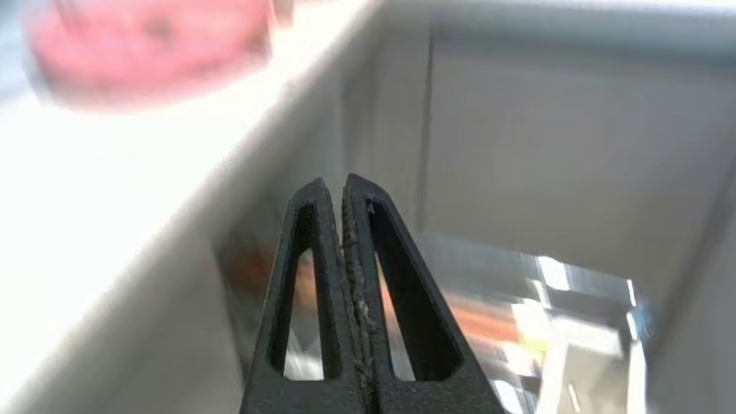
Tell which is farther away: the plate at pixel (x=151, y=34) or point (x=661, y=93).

point (x=661, y=93)

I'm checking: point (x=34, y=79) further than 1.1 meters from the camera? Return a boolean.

False

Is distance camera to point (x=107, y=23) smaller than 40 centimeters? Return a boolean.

False

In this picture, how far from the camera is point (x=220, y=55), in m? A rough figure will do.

0.45

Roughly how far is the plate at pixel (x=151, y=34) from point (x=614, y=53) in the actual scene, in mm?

436

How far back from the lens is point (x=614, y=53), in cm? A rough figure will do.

62

